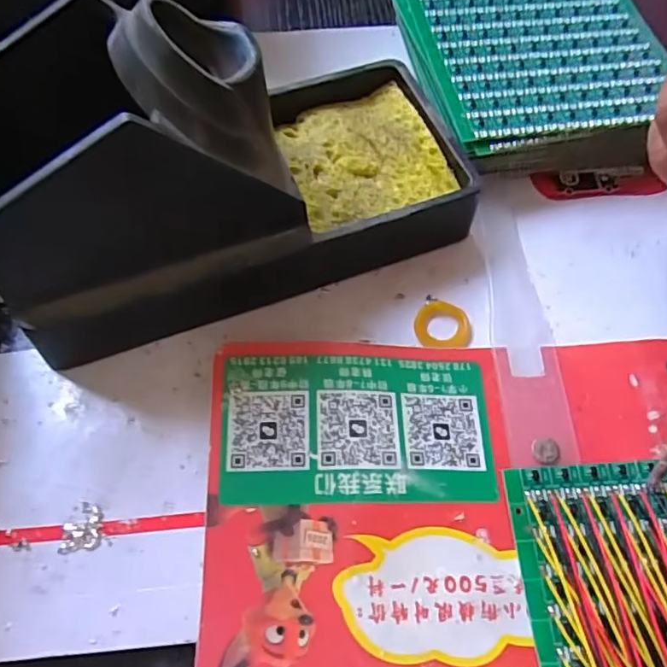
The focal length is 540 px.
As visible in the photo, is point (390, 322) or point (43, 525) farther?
point (390, 322)

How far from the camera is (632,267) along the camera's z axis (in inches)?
7.86

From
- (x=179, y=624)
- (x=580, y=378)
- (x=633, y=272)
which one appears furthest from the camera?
(x=633, y=272)

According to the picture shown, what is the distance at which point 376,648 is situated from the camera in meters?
0.132

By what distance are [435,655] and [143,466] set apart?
3.78 inches

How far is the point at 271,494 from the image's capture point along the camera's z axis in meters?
0.150

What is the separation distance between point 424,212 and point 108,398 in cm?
11.7

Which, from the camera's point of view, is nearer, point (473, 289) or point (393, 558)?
point (393, 558)

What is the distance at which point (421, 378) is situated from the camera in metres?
0.170

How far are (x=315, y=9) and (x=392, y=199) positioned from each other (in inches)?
5.43

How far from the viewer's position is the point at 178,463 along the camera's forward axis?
15.7 centimetres

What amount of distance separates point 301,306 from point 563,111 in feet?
0.390

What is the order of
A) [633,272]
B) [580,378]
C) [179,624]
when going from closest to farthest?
[179,624] → [580,378] → [633,272]

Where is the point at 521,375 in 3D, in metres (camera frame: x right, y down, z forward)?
(0.060, 0.014, 0.174)

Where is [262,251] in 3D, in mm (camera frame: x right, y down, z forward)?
(-22, -25, 167)

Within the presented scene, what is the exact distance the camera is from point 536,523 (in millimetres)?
148

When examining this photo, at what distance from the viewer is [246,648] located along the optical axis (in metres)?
0.132

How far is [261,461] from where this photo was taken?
0.153m

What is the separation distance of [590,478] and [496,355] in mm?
46

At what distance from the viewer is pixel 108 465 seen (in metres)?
0.156

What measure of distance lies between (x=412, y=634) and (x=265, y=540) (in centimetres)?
4.6

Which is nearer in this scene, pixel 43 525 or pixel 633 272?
pixel 43 525

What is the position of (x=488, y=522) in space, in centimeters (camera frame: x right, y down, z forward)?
(4.4, 5.4, 15.0)
